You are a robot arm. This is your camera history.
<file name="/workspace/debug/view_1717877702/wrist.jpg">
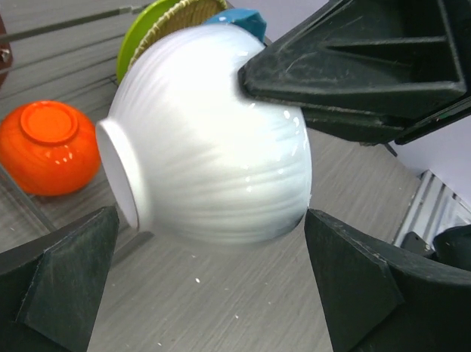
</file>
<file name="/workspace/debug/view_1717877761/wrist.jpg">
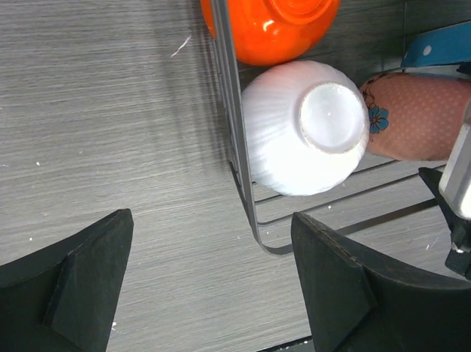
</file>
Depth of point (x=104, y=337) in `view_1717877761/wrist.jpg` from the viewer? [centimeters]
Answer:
11.0
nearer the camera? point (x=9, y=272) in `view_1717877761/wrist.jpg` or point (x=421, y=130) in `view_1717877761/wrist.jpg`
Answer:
point (x=9, y=272) in `view_1717877761/wrist.jpg`
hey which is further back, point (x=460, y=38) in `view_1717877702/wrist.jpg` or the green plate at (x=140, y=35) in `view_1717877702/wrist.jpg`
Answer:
green plate at (x=140, y=35) in `view_1717877702/wrist.jpg`
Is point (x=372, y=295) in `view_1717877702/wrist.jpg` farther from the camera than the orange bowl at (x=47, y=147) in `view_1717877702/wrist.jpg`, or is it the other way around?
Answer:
orange bowl at (x=47, y=147) in `view_1717877702/wrist.jpg`
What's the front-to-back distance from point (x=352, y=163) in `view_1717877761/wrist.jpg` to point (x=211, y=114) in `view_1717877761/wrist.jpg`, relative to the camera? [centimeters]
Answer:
4.1
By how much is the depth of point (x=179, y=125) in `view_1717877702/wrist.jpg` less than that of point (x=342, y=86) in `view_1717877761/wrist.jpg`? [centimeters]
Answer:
11.5
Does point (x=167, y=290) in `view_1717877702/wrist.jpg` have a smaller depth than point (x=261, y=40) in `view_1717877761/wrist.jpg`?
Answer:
No
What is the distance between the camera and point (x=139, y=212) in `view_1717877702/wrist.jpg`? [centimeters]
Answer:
13.0
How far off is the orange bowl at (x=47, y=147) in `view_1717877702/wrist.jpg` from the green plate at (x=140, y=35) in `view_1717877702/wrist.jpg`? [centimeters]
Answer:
17.0
